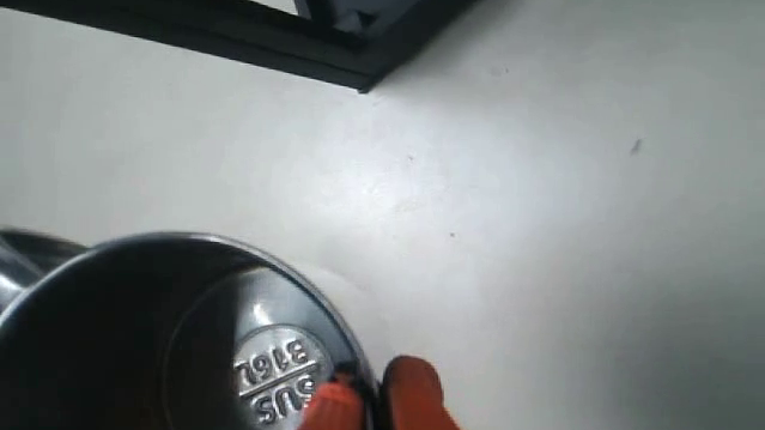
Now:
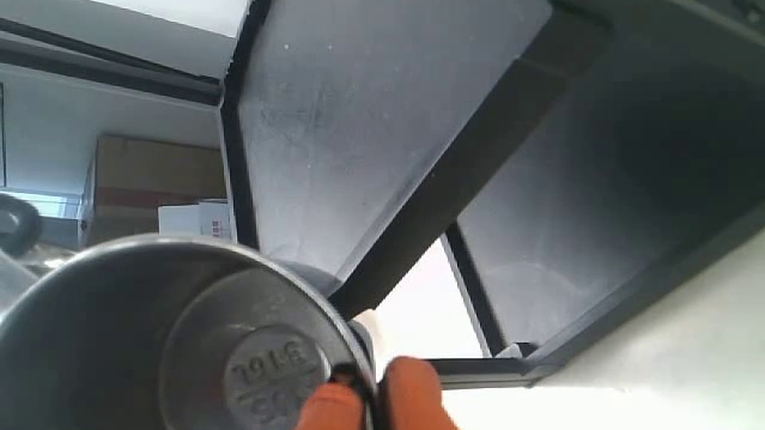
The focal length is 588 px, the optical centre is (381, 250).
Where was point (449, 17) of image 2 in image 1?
out of view
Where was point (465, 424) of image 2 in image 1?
[273, 153]
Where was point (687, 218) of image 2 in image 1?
out of view
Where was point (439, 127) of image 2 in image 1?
out of view
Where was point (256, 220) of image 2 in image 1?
out of view
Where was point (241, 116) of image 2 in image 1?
out of view
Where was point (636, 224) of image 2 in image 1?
out of view
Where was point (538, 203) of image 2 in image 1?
out of view
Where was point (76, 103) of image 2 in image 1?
out of view
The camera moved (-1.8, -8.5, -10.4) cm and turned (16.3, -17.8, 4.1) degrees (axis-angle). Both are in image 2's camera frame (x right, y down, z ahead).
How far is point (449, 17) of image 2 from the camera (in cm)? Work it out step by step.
Match in image 1: out of view, so can't triangulate
Depth ≈ 18.5 cm
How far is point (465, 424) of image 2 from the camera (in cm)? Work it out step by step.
Match in image 1: (273, 153)
Lens distortion: small
Corrected for the turn = (273, 153) rotated by (-16.3, 17.8, -4.1) degrees = (458, 324)
Shift in y = 324 − 424 = -100 px
Pixels from centre = 324 − 250 = 74 px
Depth = (focal length × move down − pixels from centre × move ahead) ÷ shift = (588 × (-8.5) − 74 × (-10.4)) ÷ (-100) = (-4998 − (-769.6)) ÷ (-100) = -4228.4 ÷ (-100) = 42.3 cm
